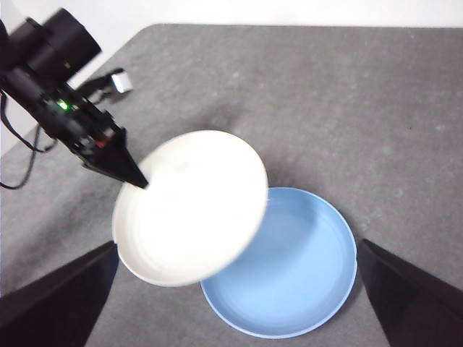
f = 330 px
Edge to edge, the white plate near column 182, row 228 spans 0.197 m.
As the crow flies, the blue plate near column 290, row 281 to the white plate near column 182, row 228 is 0.149 m.
